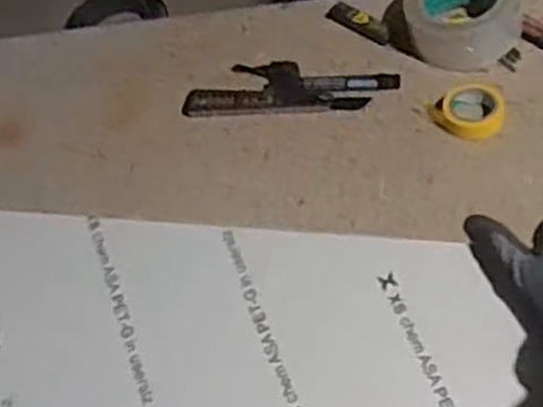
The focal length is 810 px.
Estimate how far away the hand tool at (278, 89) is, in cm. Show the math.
Edge pixels: (190, 91), (401, 82)
Physical span across the view ≈ 21.2 cm
Span in the image = √((401 − 190)² + (91 − 82)²) = 211 px
Distance from the camera = focal length × physical span ÷ span in the image = 810 × 21.2 ÷ 211 = 81.4 cm
